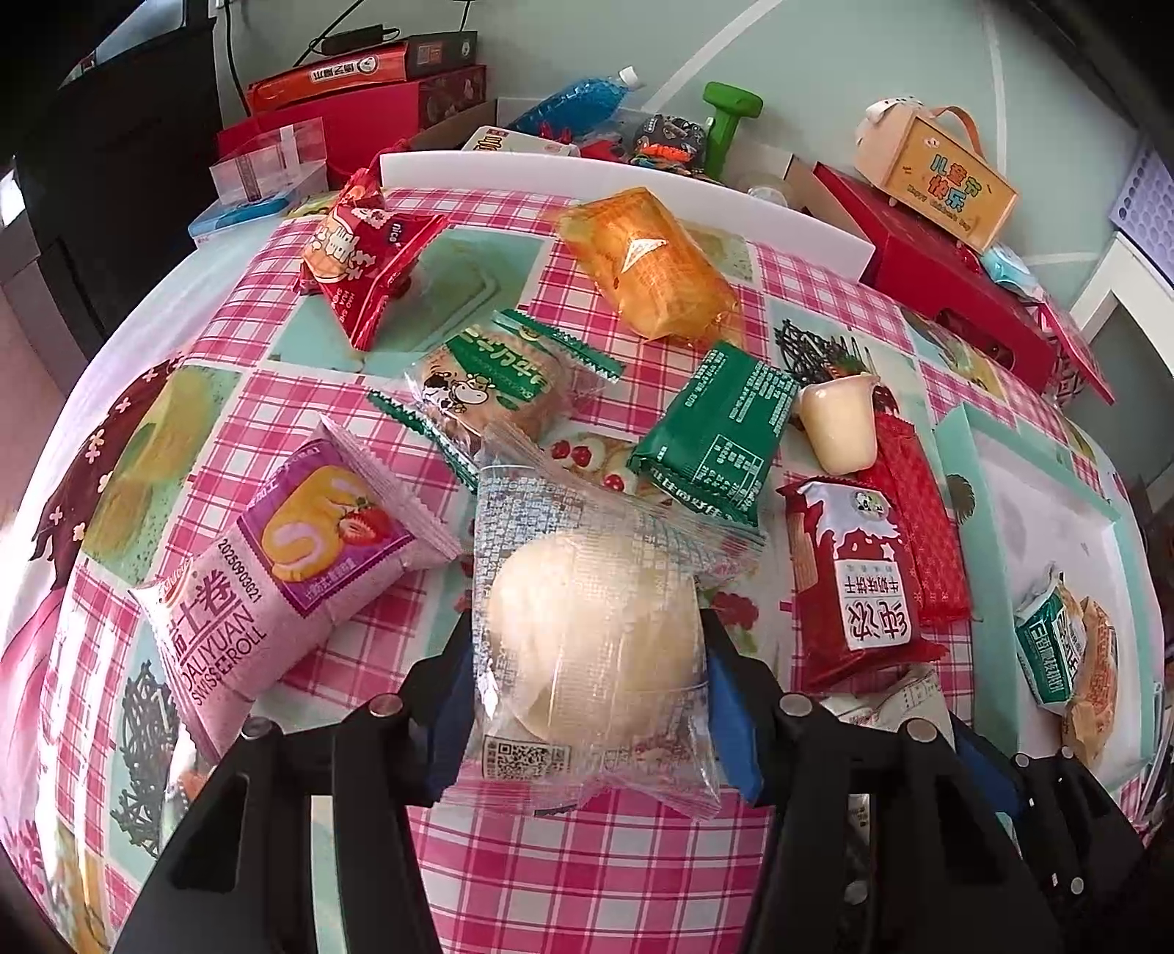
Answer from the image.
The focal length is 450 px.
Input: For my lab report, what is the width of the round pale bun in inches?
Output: approx. 1.8 inches
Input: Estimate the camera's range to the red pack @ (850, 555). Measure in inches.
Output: approx. 5.3 inches
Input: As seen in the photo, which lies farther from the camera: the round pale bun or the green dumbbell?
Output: the green dumbbell
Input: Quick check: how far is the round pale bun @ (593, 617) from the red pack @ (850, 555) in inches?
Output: approx. 3.9 inches
